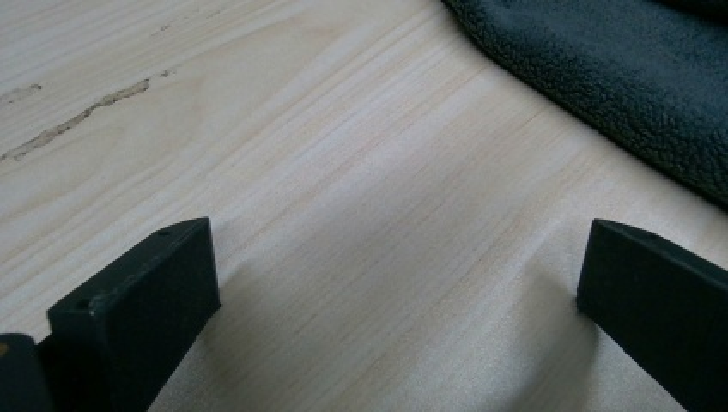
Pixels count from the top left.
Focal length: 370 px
[INFO] depth offset the surface at (x=107, y=19) relative to the surface at (x=289, y=208) (m): 0.037
[INFO] the surface at (x=291, y=357) vs the surface at (x=162, y=96) farther: surface at (x=162, y=96)
[INFO] greater camera distance (the surface at (x=495, y=40), the surface at (x=354, y=340)): surface at (x=495, y=40)
[INFO] camera depth of the cloth near (x=618, y=78) (m): 0.118
